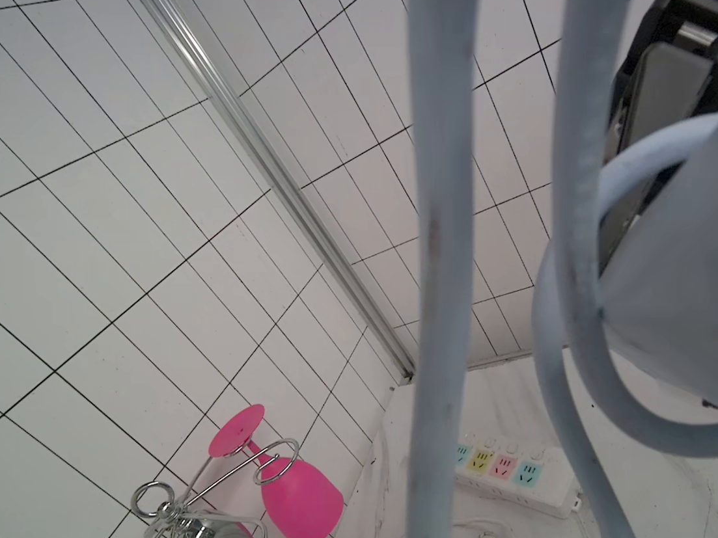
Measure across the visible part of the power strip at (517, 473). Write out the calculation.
Physical size ≈ 8.2 cm
Edge pixels: (510, 500), (527, 440)
Size in the image = √((527 − 510)² + (500 − 440)²) = 62 px
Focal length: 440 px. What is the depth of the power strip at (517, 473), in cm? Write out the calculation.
Distance = focal length × physical size ÷ size in the image = 440 × 8.2 ÷ 62 = 58.2 cm
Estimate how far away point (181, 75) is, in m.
0.67
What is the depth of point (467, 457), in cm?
66.1
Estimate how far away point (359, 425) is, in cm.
84.3
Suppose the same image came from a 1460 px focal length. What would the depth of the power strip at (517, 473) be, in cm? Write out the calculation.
Distance = focal length × physical size ÷ size in the image = 1460 × 8.2 ÷ 62 = 193.1 cm
